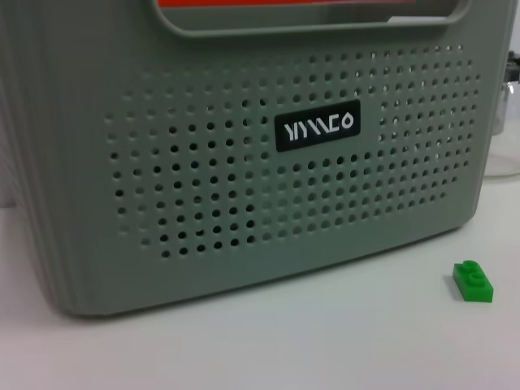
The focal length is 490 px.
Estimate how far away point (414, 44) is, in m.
0.304
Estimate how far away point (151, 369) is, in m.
0.258
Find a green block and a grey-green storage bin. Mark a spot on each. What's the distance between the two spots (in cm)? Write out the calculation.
Green block: at (474, 284), depth ≈ 30.8 cm
Grey-green storage bin: at (166, 188), depth ≈ 26.9 cm
Gap in the image plane ≈ 19.2 cm
Depth gap = 30.8 − 26.9 = 3.9 cm
Straight-line distance = √(gap in the image plane² + depth gap²) = √(19.2² + 3.9²) = 19.6 cm
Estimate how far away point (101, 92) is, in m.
0.238
